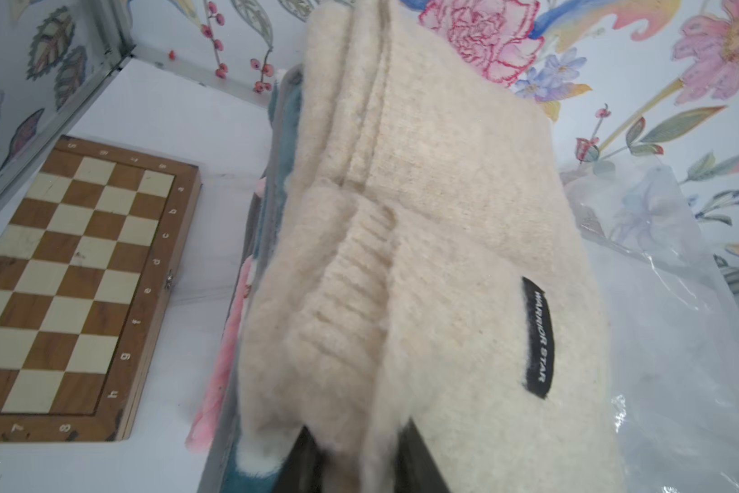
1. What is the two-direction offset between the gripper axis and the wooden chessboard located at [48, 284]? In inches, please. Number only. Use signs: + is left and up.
(+9.7, -1.5)
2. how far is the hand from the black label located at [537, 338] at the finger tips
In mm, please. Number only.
98
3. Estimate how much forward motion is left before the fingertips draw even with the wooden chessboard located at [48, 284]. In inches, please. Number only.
5.6
